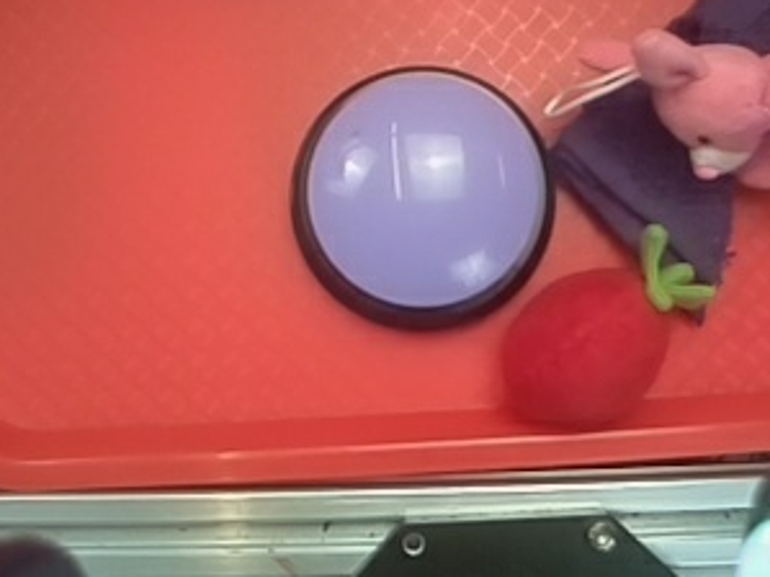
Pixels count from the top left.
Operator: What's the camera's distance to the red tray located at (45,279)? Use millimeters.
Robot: 283 mm
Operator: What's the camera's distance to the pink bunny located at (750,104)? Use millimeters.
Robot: 246 mm
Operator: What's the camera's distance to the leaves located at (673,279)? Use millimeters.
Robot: 256 mm
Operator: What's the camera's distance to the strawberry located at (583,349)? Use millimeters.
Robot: 248 mm
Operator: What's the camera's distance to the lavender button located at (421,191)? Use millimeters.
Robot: 256 mm
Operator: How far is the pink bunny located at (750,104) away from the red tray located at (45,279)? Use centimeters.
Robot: 23.2 cm
